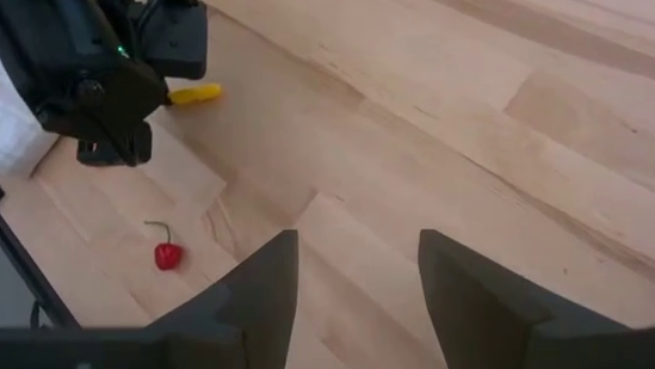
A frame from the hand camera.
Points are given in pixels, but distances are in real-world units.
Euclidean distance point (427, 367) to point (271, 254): 24 centimetres
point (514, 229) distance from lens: 29 centimetres
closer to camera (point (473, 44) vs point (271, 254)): point (271, 254)
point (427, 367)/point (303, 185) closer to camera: point (427, 367)
